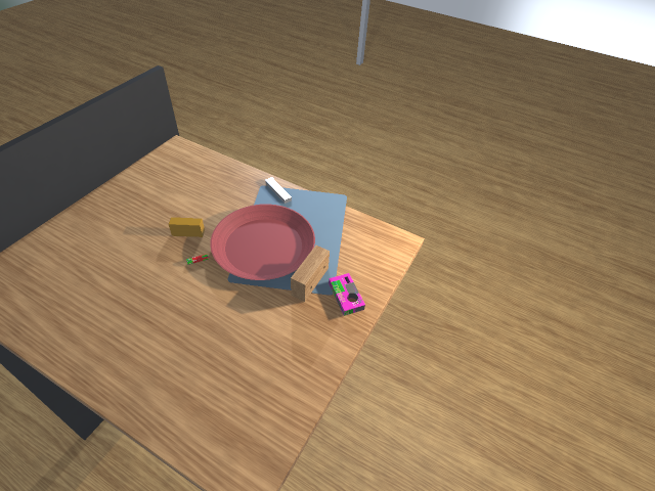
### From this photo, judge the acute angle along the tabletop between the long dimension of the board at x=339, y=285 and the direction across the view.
69°.

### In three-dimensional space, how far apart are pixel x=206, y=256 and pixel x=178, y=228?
11.1 cm.

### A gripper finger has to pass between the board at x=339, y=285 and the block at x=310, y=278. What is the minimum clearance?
2.2 cm.

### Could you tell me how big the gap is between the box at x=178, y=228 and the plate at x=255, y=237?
3.2 cm.

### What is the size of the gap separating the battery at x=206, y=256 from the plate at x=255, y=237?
1.8 cm.

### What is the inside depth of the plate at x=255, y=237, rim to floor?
2.5 cm.

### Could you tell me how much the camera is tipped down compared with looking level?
48°.

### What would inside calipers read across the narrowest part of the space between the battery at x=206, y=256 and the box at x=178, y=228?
6.8 cm.

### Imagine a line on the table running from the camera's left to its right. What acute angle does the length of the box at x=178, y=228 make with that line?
1°.

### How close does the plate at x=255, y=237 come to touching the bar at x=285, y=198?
4.2 cm.

